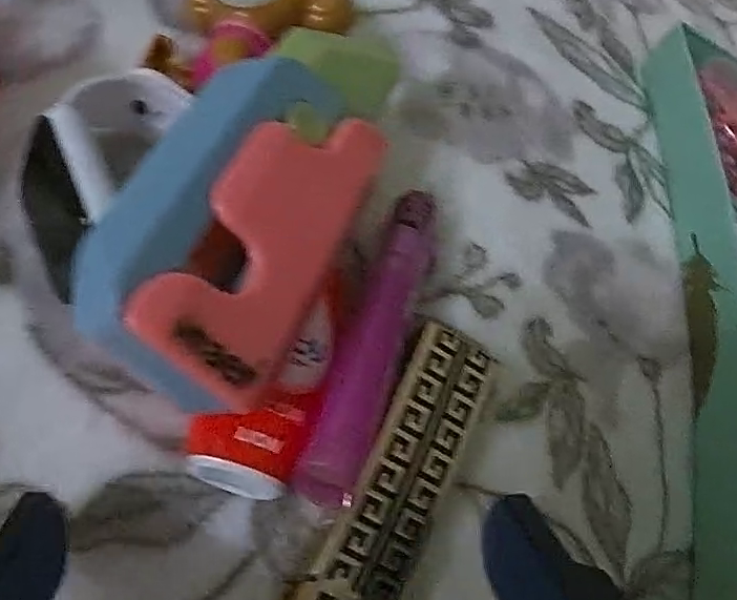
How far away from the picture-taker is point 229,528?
0.127m

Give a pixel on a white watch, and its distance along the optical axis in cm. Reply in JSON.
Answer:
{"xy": [85, 158], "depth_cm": 11.4}

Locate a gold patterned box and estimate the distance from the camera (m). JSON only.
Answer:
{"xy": [395, 499], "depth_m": 0.128}

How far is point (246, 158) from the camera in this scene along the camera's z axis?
0.112 metres

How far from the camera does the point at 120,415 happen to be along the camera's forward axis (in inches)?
5.03

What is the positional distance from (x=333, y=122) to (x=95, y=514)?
0.311ft

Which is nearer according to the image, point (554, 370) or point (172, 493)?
point (172, 493)

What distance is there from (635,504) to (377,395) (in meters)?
0.094

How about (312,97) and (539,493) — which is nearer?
(312,97)

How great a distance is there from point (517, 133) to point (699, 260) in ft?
0.251

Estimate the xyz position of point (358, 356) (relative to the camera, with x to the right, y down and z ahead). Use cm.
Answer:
(-0.2, 1.1, 12.8)

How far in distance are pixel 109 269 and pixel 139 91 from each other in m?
0.071

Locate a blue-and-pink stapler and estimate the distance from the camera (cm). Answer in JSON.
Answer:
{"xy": [232, 252], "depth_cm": 11.0}

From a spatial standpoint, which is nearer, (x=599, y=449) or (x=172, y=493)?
(x=172, y=493)

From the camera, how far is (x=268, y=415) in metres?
0.120

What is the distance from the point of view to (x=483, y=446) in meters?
0.157

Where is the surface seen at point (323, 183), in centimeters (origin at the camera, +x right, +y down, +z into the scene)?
(-0.8, -2.2, 12.3)

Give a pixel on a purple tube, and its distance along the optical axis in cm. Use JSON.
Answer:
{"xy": [374, 363], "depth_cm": 12.9}

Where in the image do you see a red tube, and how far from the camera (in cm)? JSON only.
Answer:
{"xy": [264, 431], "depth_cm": 11.8}

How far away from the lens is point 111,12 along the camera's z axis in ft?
0.563

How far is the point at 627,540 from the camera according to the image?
0.533 feet

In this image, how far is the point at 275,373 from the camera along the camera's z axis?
11.2cm
